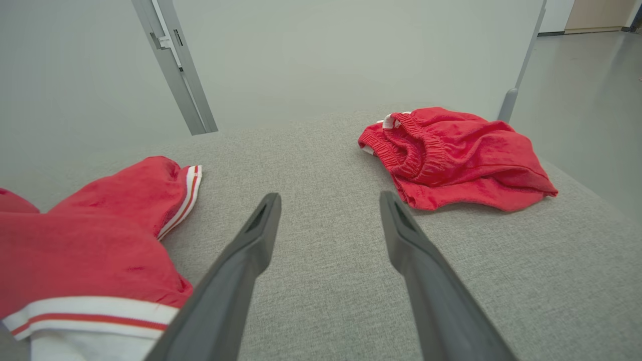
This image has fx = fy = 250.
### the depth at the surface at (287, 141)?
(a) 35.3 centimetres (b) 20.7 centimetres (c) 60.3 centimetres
a

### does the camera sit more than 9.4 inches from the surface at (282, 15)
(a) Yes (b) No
a

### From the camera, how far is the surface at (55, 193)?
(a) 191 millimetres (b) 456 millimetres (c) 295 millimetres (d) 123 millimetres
c

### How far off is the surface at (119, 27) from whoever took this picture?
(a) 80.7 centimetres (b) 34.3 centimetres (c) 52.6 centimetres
c

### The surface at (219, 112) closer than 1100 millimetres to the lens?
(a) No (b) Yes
b

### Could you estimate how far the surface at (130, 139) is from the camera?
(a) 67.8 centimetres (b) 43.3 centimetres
a

